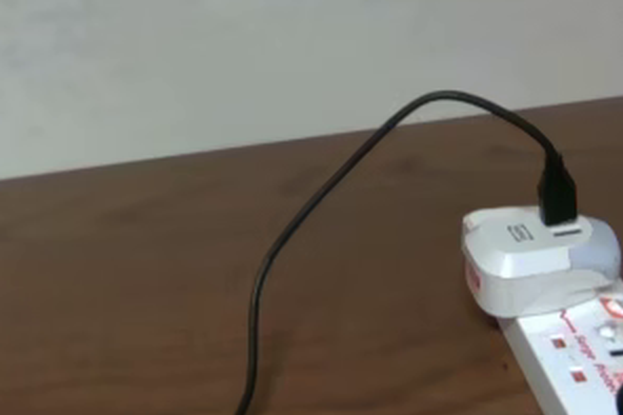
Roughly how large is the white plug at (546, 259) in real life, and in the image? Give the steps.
True span: about 7.0 cm
Opposite edges: (467, 266), (620, 253)
Apparent span = sqrt((620 - 467)^2 + (266 - 253)^2) = 154 px
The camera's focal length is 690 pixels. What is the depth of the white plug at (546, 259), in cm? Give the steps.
Depth = focal length * true span / apparent span = 690 * 7.0 / 154 = 31.4 cm
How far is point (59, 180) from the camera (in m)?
0.629
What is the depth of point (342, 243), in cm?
46.3
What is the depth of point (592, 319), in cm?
31.8
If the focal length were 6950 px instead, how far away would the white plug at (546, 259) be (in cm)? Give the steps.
Depth = focal length * true span / apparent span = 6950 * 7.0 / 154 = 315.9 cm
